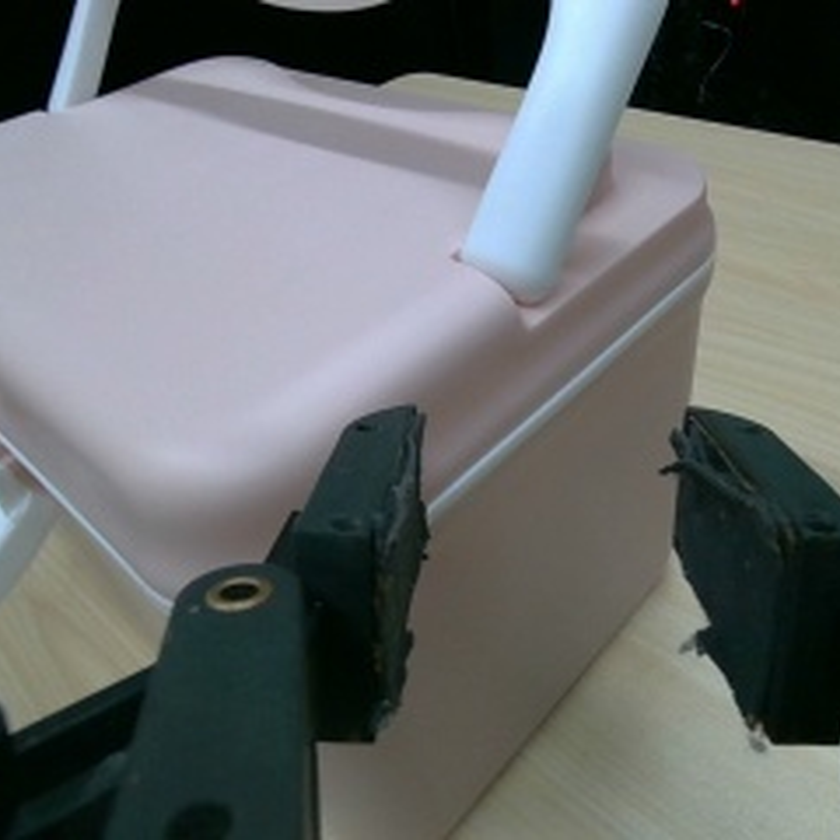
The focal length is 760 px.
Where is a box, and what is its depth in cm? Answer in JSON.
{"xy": [218, 278], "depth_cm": 15.2}
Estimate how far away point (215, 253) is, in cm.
16.4
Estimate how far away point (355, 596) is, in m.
0.073
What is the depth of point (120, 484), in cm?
10.1
